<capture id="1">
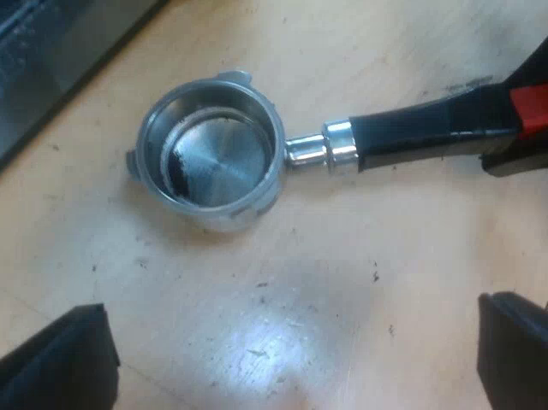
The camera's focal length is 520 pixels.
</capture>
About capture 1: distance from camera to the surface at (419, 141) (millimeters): 230
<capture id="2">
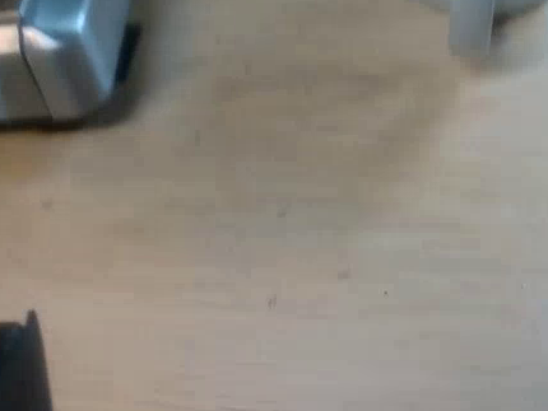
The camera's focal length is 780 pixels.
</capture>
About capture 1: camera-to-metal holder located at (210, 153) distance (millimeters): 241
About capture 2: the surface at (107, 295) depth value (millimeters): 319
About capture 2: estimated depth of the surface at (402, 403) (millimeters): 270
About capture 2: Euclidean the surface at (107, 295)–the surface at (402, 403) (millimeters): 126
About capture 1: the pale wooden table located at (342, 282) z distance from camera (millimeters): 249
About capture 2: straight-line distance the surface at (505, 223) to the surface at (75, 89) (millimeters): 187
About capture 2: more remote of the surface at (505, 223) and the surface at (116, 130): surface at (116, 130)
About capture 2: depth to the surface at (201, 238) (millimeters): 322
